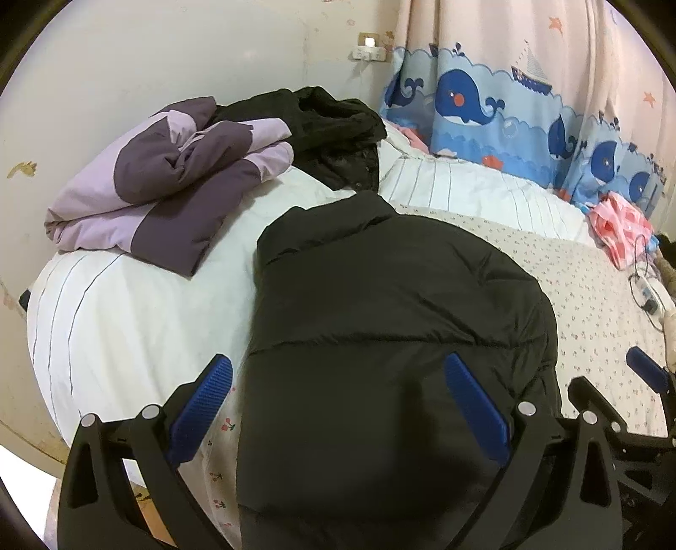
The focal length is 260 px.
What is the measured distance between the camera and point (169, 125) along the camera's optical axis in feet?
0.85

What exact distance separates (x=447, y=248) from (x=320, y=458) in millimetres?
192

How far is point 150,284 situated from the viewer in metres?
0.22

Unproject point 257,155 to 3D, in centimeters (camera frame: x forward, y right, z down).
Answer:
(34.5, -12.1, -18.8)

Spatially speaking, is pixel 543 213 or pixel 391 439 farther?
pixel 543 213

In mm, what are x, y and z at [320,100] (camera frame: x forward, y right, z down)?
(643, -56, -544)

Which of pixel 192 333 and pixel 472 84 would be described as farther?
pixel 472 84

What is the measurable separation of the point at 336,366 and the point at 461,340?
3.49 inches

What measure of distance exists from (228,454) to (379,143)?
0.90 metres

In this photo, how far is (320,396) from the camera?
0.457 ft

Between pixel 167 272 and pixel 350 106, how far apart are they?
0.67 metres

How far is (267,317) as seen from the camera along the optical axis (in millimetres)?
198

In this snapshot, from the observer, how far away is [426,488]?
3.73 inches

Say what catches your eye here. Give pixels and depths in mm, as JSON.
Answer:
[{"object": "black puffer jacket", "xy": [380, 330], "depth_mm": 167}, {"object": "crumpled black garment", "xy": [334, 131], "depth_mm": 575}]

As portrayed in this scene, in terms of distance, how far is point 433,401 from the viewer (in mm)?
130

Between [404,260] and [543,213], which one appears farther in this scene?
[543,213]

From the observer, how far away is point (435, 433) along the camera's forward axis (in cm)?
11.6

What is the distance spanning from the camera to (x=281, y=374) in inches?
6.08
